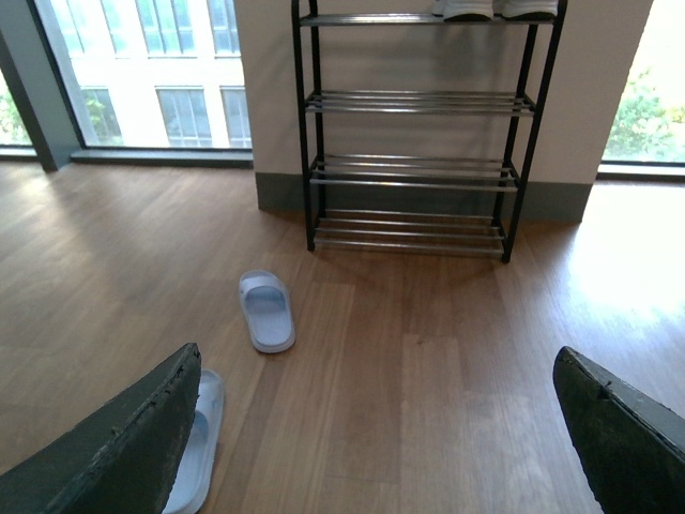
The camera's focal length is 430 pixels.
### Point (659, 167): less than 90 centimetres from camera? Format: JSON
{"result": false}

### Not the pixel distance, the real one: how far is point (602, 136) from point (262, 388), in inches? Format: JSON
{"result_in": 41.5}

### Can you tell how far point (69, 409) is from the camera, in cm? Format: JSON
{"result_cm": 72.8}

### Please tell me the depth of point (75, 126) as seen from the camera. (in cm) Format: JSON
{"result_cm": 168.5}

